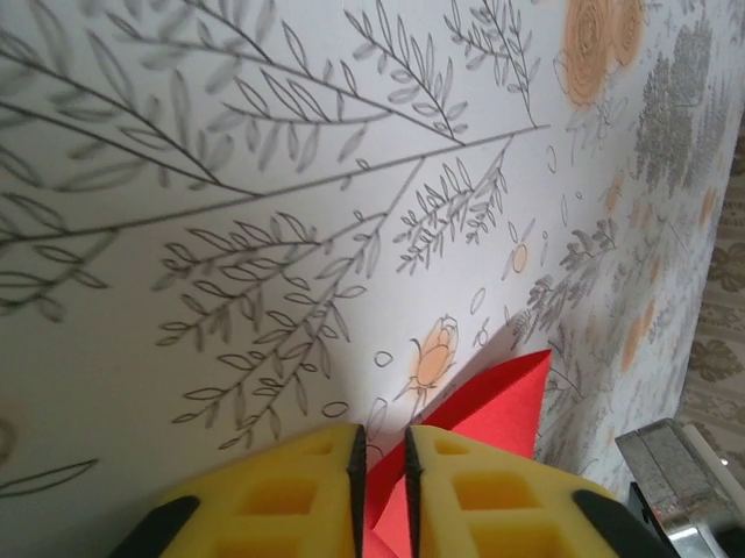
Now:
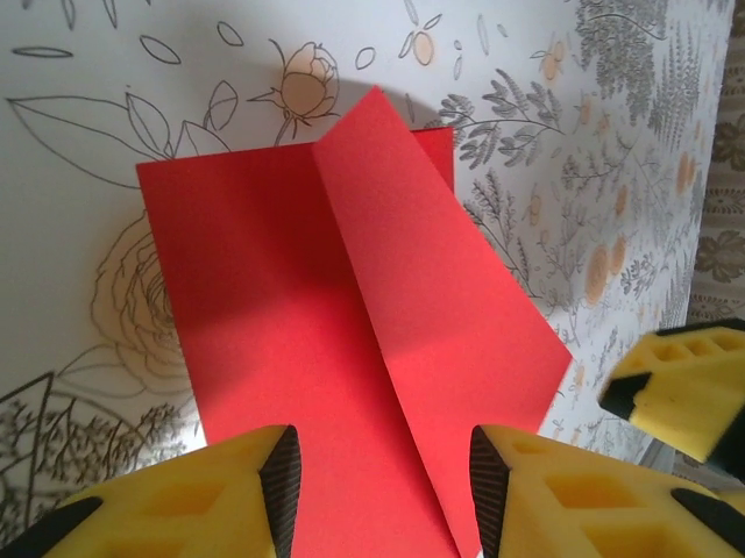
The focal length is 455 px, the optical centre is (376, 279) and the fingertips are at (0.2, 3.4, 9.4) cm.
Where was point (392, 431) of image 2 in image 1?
out of view
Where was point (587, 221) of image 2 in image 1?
[627, 306]
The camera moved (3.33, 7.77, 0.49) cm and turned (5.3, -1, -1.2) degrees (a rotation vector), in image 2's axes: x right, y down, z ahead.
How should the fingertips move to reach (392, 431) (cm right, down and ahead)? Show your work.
Same point in image 1: out of view, so can't triangulate
Depth by eye ≈ 14.3 cm
Right of the camera = (x - centre x) · depth / focal length = (392 - 376) · 14.3 / 455 = 0.5 cm
Down from the camera = (y - centre y) · depth / focal length = (431 - 279) · 14.3 / 455 = 4.8 cm
Offset = (right, down, depth) - fingertips = (0.5, 4.8, 14.3) - (0.2, 3.4, 9.4) = (0.3, 1.4, 4.9) cm
If I closed now, would that point be between the fingertips? no
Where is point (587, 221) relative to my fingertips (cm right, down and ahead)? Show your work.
Same point in image 1: (627, 306)
Lens distortion: small
Without the rotation = (627, 306) rotated by (-5.3, 1, 1.2) degrees = (639, 355)
Parallax in y = 355 - 221 = 134 px
Pixels from centre = 355 - 279 = 76 px
Depth = (focal length · move down - pixels from centre · move ahead) / parallax = (455 · 7.77 - 76 · 0.49) / 134 = (3535.35 - 37.24) / 134 = 3498.11 / 134 = 26.1 cm
Right of the camera = (x - centre x) · depth / focal length = (587 - 376) · 26.1 / 455 = 12.1 cm
Down from the camera = (y - centre y) · depth / focal length = (221 - 279) · 26.1 / 455 = -3.3 cm
Offset = (right, down, depth) - fingertips = (12.1, -3.3, 26.1) - (0.2, 3.4, 9.4) = (11.9, -6.7, 16.7) cm
If I closed now, would that point be between the fingertips? no
